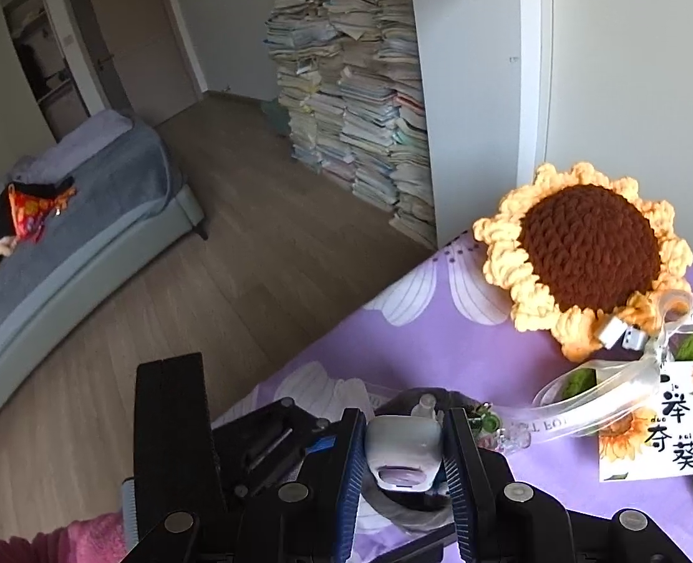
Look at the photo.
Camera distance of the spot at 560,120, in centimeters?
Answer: Around 55.5 cm
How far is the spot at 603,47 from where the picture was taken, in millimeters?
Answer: Around 401 mm
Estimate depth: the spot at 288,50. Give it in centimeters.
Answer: Around 121.9 cm
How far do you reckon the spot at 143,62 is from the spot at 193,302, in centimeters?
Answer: Around 305.0 cm
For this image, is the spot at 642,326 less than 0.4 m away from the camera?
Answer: Yes
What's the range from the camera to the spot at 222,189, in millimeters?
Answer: Around 1745 mm
